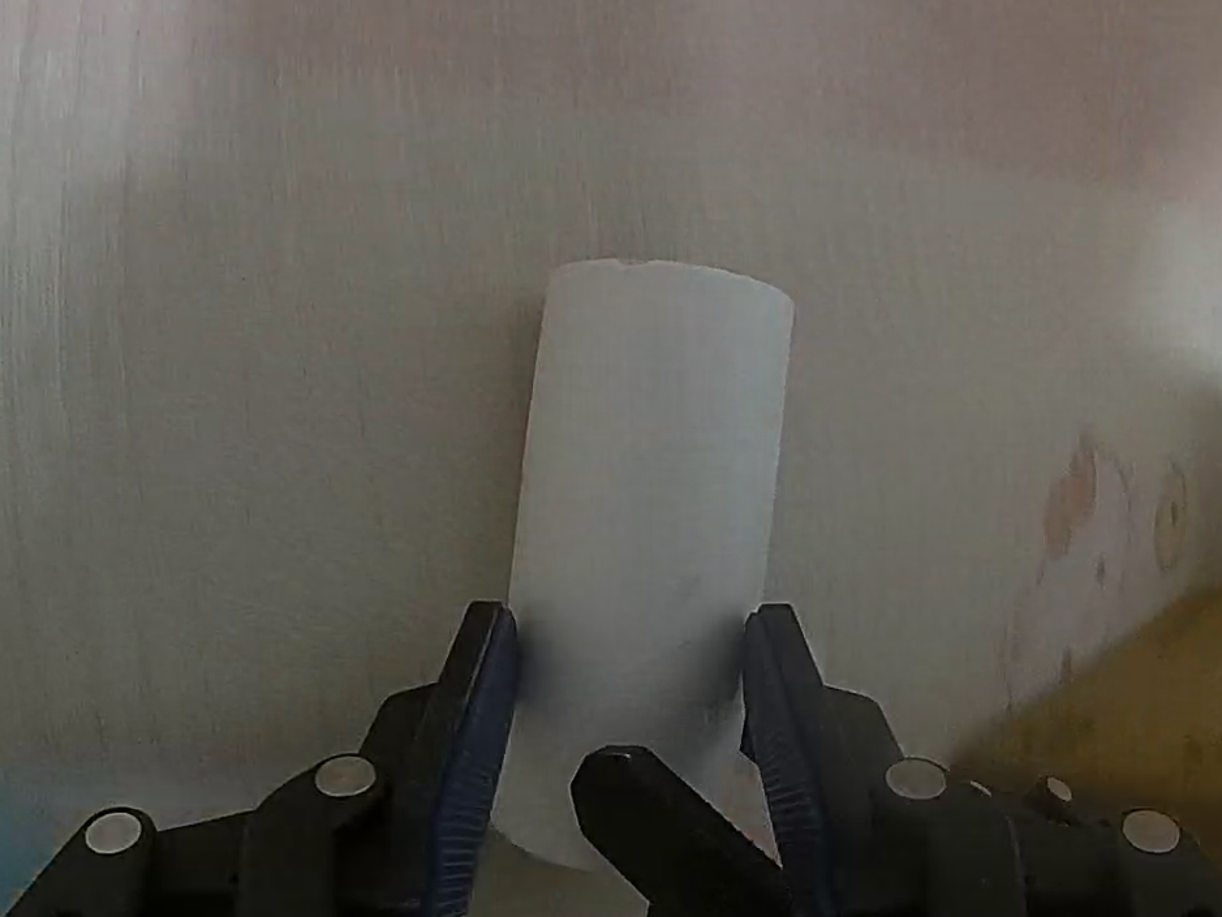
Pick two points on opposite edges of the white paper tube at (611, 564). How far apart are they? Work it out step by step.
Real size ≈ 4.3 cm
Edge pixels: (512, 558), (766, 575)
Apparent size = √((766 - 512)² + (575 - 558)²) = 255 px
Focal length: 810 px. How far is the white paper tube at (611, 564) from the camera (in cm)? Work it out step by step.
Distance = focal length × real size / apparent size = 810 × 4.3 / 255 = 13.7 cm
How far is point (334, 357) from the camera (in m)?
0.13
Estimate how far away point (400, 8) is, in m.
0.13
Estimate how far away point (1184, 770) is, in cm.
20.3
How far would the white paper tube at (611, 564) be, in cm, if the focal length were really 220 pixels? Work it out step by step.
Distance = focal length × real size / apparent size = 220 × 4.3 / 255 = 3.7 cm
